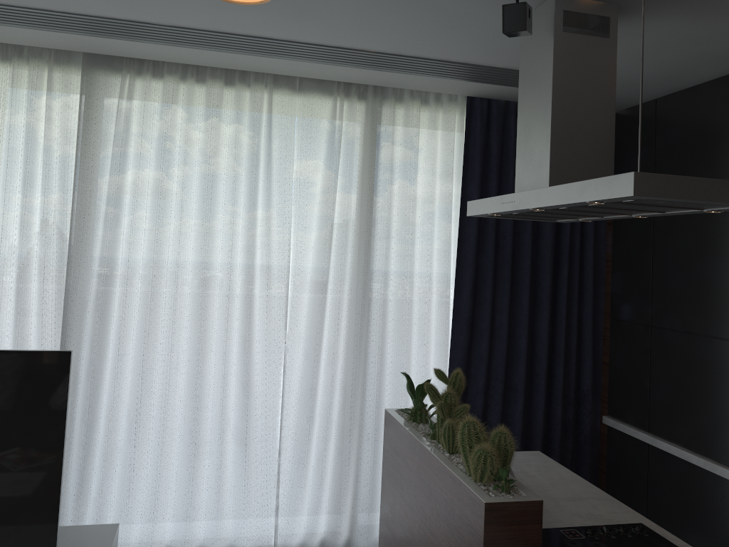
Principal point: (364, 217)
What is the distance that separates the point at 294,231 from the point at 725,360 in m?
2.17

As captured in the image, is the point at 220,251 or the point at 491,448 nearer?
the point at 491,448

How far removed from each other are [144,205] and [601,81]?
2.27 m

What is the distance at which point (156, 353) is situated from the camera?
322 centimetres

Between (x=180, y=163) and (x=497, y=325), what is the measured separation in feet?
6.46

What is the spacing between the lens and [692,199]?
158 centimetres

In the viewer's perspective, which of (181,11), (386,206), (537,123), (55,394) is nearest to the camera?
(55,394)

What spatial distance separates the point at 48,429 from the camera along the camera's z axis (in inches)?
73.5

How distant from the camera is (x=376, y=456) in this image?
11.3 feet

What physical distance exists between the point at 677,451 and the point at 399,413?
1472 mm

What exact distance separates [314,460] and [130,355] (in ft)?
3.67

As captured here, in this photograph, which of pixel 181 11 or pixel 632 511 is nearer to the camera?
pixel 632 511

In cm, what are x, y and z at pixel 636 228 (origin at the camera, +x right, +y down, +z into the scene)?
(152, 6, 350)

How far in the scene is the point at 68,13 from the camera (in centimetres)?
258

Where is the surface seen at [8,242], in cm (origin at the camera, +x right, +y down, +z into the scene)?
(-175, 12, 310)

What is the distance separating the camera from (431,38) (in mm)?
2673

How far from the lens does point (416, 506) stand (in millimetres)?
2251

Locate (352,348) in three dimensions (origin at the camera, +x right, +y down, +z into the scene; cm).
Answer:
(-6, 72, 343)

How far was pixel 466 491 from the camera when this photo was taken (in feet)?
6.04

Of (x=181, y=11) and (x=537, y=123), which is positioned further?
(x=181, y=11)

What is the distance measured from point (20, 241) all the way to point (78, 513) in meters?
1.36

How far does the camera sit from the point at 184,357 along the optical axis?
327 cm

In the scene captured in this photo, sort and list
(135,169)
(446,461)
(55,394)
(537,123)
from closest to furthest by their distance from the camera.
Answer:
(55,394)
(446,461)
(537,123)
(135,169)
